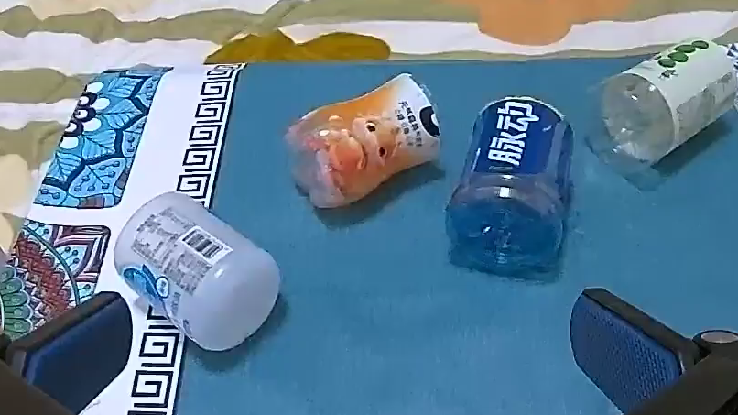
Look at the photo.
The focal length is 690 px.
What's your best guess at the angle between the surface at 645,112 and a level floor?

82 deg

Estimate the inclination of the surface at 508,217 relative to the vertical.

6 deg

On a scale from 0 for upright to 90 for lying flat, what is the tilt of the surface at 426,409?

90 deg

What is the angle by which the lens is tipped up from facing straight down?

41 deg

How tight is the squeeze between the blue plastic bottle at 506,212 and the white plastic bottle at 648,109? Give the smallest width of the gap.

5.8 cm

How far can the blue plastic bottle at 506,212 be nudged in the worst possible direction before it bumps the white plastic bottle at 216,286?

9.3 cm

